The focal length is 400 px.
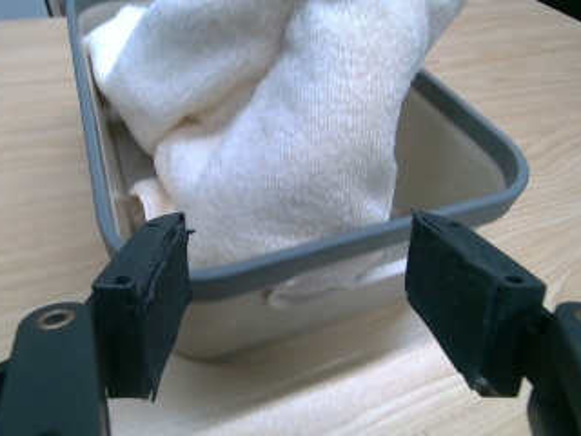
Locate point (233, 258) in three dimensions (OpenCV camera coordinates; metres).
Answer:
(-0.023, 0.016, 0.154)

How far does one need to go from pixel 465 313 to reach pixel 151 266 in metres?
0.062

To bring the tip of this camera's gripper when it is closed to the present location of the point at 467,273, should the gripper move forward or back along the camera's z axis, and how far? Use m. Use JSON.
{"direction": "back", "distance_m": 0.033}

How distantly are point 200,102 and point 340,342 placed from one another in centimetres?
14.5

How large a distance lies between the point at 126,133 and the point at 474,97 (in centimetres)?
34.4

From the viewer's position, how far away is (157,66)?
19.4 cm

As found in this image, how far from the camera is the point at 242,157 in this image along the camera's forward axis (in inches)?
6.13

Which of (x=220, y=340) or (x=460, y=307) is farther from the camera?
(x=220, y=340)

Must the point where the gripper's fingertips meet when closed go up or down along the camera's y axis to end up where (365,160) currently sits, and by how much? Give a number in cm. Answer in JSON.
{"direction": "up", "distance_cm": 2.9}

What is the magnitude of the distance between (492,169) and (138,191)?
18.5cm

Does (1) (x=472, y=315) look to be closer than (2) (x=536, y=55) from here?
Yes

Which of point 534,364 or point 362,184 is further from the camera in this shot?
point 362,184

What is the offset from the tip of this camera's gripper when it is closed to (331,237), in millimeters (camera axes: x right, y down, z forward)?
(14, -1, 29)

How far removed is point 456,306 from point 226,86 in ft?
0.473

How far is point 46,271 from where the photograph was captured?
0.707 ft

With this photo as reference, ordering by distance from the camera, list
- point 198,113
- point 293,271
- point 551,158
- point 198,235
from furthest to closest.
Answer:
point 551,158 → point 198,113 → point 198,235 → point 293,271

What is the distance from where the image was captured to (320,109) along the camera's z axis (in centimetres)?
14.4

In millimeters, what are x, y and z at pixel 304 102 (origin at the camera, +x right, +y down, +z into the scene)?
(5, -43, 147)

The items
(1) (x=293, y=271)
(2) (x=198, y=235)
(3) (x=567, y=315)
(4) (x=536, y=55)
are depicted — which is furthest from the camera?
(4) (x=536, y=55)

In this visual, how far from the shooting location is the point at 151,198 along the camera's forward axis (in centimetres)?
20.9

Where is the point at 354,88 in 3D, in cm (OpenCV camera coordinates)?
(2.3, -4.6, 14.3)

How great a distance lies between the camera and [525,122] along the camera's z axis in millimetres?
397

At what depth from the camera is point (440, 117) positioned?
0.235m

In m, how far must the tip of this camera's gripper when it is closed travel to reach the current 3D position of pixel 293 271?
0.027

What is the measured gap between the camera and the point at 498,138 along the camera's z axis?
20.5cm

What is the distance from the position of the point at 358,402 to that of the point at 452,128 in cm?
15.5

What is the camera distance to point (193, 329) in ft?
0.537
